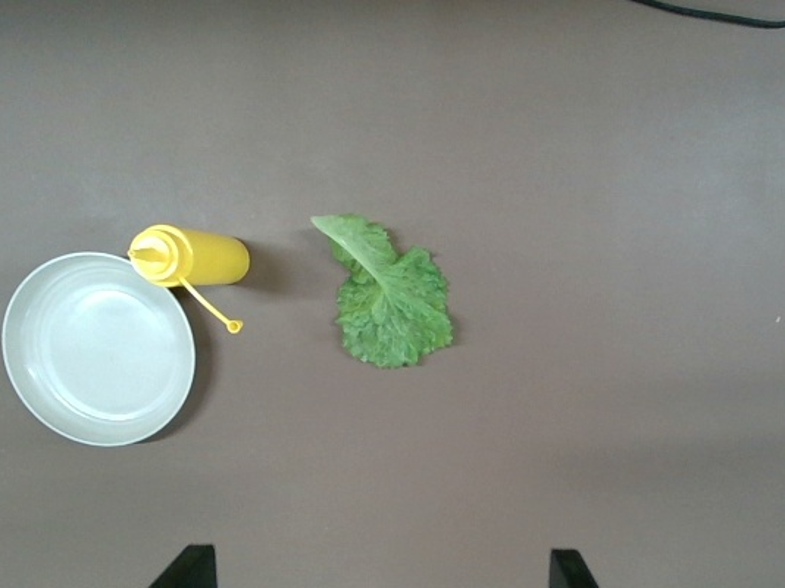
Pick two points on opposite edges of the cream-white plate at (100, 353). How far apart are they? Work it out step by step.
True size ≈ 19.8 cm
Edge pixels: (15, 291), (178, 409)
Size in the image = √((178 - 15)² + (409 - 291)²) = 201 px
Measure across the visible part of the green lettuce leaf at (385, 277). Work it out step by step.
True size ≈ 14.4 cm
Edge pixels: (372, 222), (407, 365)
Size in the image = √((407 - 372)² + (365 - 222)²) = 147 px
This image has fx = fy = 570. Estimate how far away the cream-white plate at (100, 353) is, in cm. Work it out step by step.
Depth = focal length · true size / size in the image = 570 · 19.8 / 201 = 56.1 cm
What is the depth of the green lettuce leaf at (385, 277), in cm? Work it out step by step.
Depth = focal length · true size / size in the image = 570 · 14.4 / 147 = 55.8 cm
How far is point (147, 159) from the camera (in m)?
0.56
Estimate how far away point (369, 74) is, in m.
0.54
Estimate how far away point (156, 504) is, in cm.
61.9
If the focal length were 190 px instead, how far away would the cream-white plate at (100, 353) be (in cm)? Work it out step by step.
Depth = focal length · true size / size in the image = 190 · 19.8 / 201 = 18.7 cm
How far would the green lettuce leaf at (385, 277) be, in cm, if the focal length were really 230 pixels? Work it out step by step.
Depth = focal length · true size / size in the image = 230 · 14.4 / 147 = 22.5 cm
